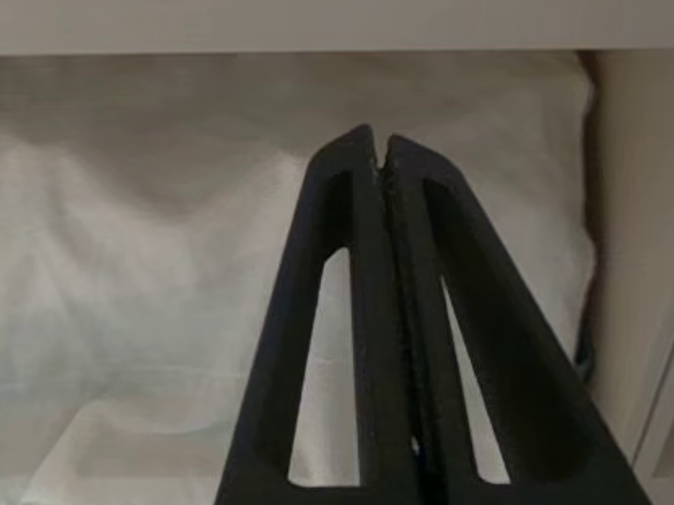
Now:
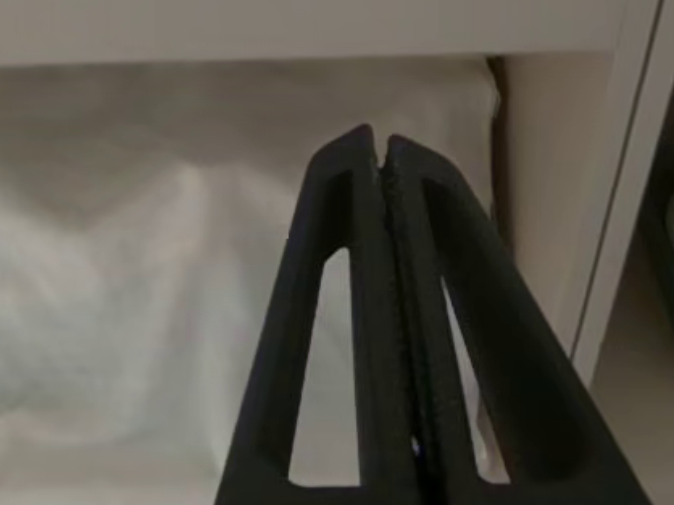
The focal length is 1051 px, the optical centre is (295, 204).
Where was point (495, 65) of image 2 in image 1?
[589, 60]
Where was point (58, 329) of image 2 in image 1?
[149, 319]
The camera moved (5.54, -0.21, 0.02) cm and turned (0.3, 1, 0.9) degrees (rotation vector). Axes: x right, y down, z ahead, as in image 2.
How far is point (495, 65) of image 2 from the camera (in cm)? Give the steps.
Same point in image 1: (589, 60)
Lens distortion: small
Corrected for the turn = (589, 60) rotated by (-0.3, -1, -0.9) degrees = (567, 62)
Parallax in x = 567 - 495 = 72 px
Pixels from centre = 567 - 295 = 272 px
Depth = (focal length * move right - pixels from centre * move ahead) / parallax = (1051 * 5.54 - 272 * 0.02) / 72 = (5822.54 - 5.44) / 72 = 5817.1 / 72 = 80.8 cm
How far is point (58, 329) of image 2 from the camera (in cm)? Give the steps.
Same point in image 1: (149, 319)
Lens distortion: small
Corrected for the turn = (149, 319) rotated by (-0.3, -1, -0.9) degrees = (132, 327)
Parallax in x = 132 - 58 = 74 px
Pixels from centre = 132 - 295 = -163 px
Depth = (focal length * move right - pixels from centre * move ahead) / parallax = (1051 * 5.54 - (-163) * 0.02) / 74 = (5822.54 - (-3.26)) / 74 = 5825.8 / 74 = 78.7 cm
